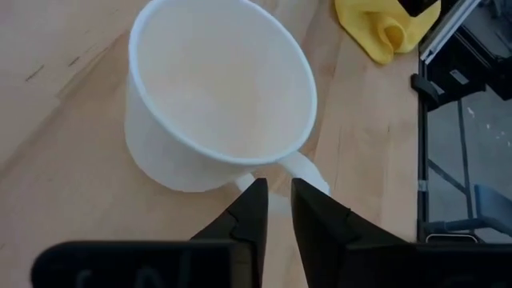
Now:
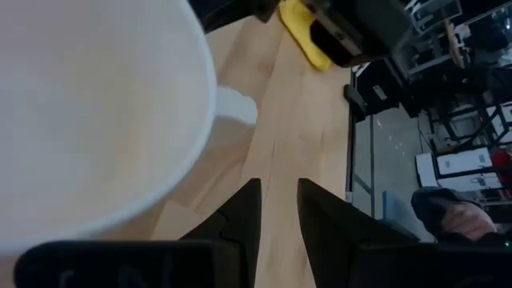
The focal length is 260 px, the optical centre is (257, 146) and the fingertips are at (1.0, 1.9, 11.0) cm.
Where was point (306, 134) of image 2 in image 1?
[371, 127]
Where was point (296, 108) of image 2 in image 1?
[360, 104]
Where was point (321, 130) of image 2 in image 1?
[387, 123]
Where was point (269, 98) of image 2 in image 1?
[333, 97]
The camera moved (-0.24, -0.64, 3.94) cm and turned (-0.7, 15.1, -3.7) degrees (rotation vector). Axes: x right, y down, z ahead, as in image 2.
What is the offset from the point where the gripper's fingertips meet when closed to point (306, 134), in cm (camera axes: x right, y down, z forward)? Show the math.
Same point in image 1: (371, 127)
Lens distortion: small
Corrected for the turn = (371, 127) rotated by (0.7, -15.1, 3.7) degrees = (297, 130)
Disparity in x = 297 - 306 = -9 px, too small to triangulate
Depth by eye ≈ 28.4 cm
Right of the camera = (x - centre x) × depth / focal length = (306 - 257) × 28.4 / 260 = 5.4 cm
Down from the camera = (y - centre y) × depth / focal length = (134 - 146) × 28.4 / 260 = -1.3 cm
From the fingertips = (right, down, depth) - fingertips = (5.4, -1.3, 28.4) - (1.0, 1.9, 11.0) = (4.4, -3.2, 17.4) cm
If I closed now, would that point be between the fingertips? no
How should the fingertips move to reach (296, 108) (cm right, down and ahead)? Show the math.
Same point in image 1: (360, 104)
Lens distortion: small
Corrected for the turn = (360, 104) rotated by (0.7, -15.1, 3.7) degrees = (289, 108)
Disparity in x = 289 - 296 = -7 px, too small to triangulate
Depth by eye ≈ 28.4 cm
Right of the camera = (x - centre x) × depth / focal length = (296 - 257) × 28.4 / 260 = 4.3 cm
Down from the camera = (y - centre y) × depth / focal length = (108 - 146) × 28.4 / 260 = -4.2 cm
From the fingertips = (right, down, depth) - fingertips = (4.3, -4.2, 28.4) - (1.0, 1.9, 11.0) = (3.3, -6.1, 17.4) cm
If I closed now, would that point be between the fingertips? no
